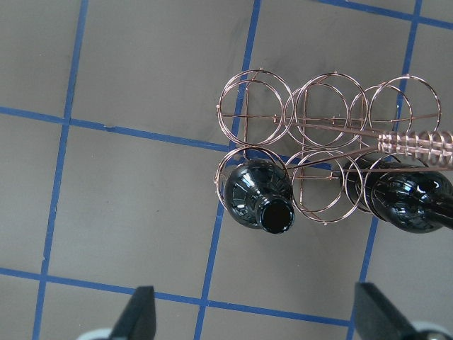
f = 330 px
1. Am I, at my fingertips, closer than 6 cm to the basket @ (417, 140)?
no
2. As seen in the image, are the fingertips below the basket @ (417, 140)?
yes
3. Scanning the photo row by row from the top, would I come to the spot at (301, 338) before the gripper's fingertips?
no
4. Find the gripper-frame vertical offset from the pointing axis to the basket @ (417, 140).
up: 7.3 cm
